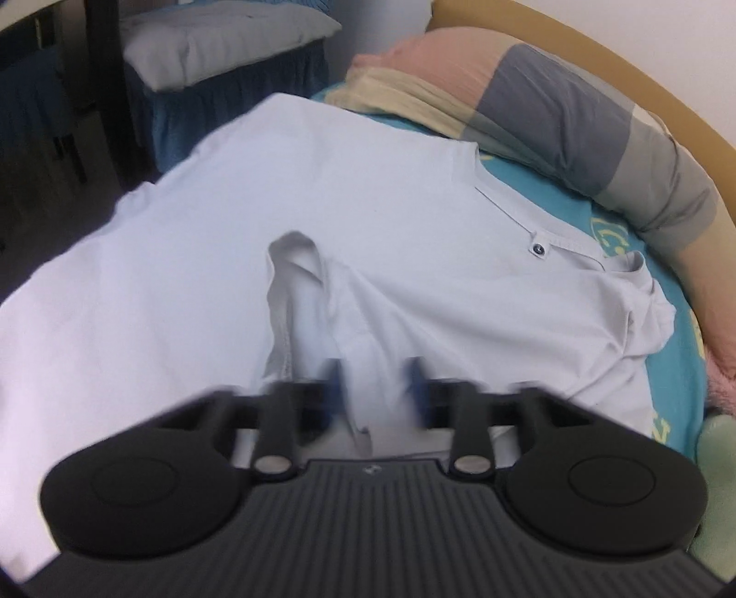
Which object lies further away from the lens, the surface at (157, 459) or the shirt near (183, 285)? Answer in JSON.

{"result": "shirt near (183, 285)"}

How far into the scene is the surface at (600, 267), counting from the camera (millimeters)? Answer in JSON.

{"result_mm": 227}

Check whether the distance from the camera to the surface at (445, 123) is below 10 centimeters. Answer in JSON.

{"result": false}

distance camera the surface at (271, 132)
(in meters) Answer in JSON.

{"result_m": 0.238}

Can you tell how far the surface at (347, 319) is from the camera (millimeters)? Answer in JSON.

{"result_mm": 145}

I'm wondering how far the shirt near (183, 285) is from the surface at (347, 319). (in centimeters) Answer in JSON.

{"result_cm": 9.6}

